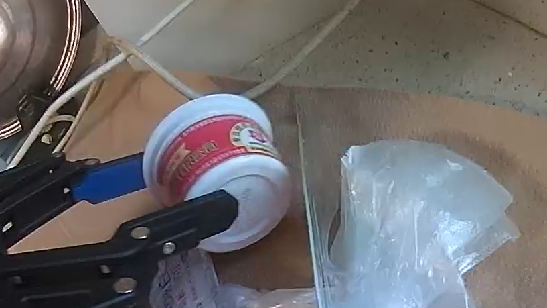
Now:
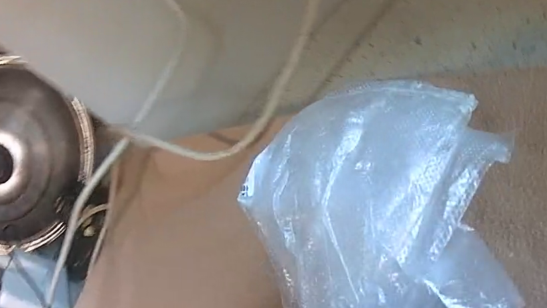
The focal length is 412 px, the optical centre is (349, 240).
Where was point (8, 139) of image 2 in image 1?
out of view
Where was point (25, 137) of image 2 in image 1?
[13, 23]
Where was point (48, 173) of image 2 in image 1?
[23, 66]
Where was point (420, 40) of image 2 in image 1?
[448, 56]
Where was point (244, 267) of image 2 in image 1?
hidden
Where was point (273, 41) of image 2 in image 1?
[299, 5]
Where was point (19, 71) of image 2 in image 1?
out of view
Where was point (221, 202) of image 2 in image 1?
hidden
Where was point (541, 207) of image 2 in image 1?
[535, 255]
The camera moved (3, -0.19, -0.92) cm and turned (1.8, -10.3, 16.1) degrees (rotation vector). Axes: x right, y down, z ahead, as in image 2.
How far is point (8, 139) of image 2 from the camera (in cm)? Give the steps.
Same point in image 1: out of view, so can't triangulate
Depth by eye ≈ 41.3 cm
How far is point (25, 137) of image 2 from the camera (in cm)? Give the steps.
Same point in image 1: (13, 23)
Lens distortion: too large to triangulate
Depth by eye ≈ 43.2 cm
